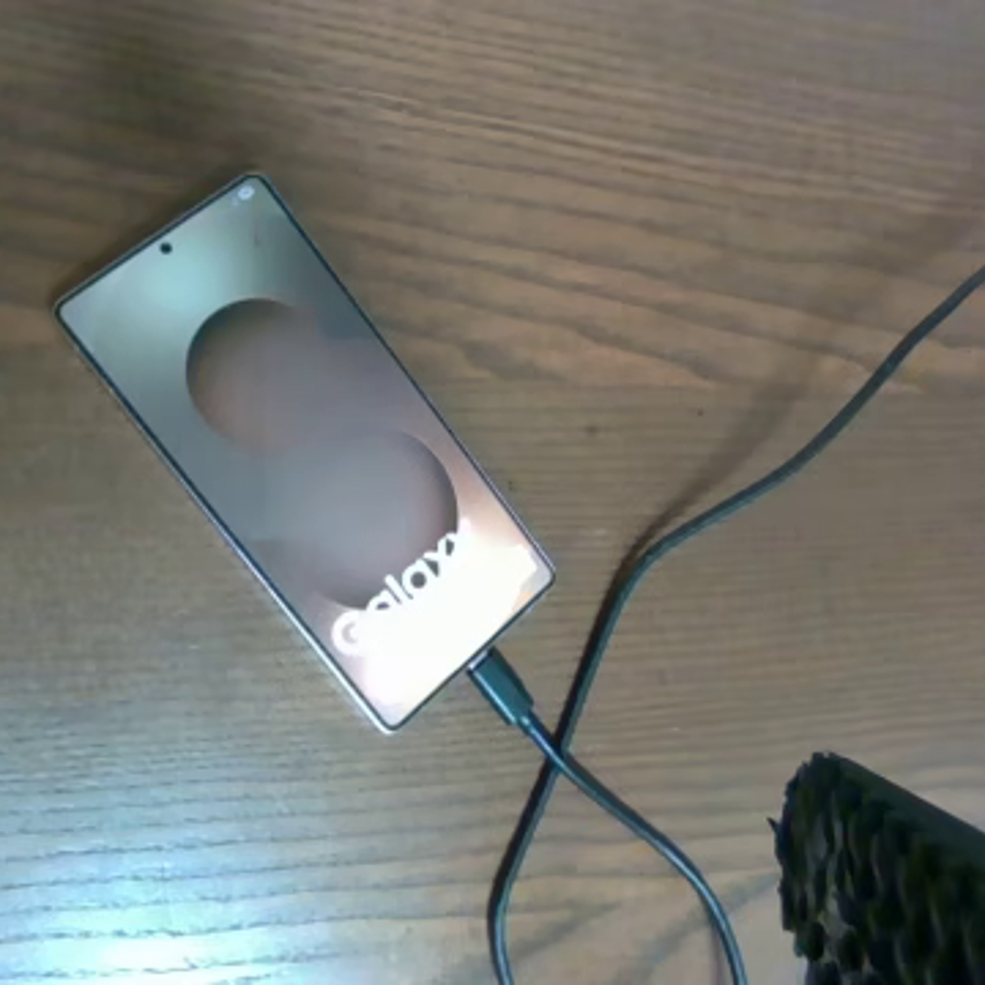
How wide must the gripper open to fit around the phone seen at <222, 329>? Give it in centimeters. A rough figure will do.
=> Roughly 8 centimeters
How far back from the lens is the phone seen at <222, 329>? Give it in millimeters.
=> Roughly 265 millimeters
